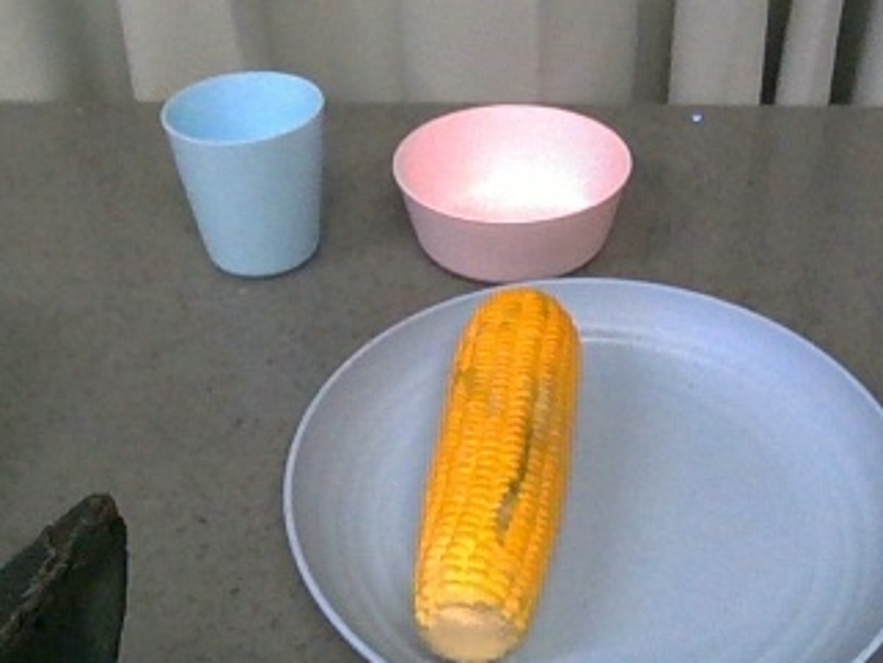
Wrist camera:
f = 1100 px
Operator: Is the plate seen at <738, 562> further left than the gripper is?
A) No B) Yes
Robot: A
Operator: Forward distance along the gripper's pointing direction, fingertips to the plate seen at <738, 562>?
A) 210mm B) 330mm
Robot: A
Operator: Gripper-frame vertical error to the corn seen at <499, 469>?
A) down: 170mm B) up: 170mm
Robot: A
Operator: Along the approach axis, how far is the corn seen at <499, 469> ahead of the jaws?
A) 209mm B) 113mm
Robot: A
